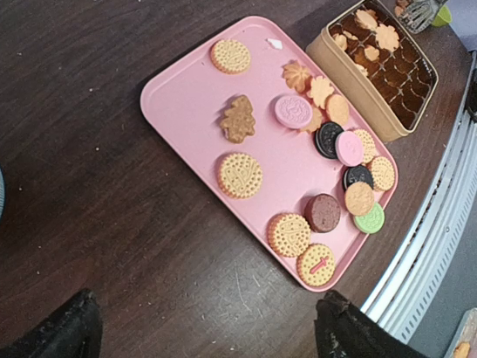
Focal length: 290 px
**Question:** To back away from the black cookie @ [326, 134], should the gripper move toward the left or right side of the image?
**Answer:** Left.

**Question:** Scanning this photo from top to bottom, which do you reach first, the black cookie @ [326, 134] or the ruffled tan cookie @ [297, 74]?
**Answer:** The ruffled tan cookie.

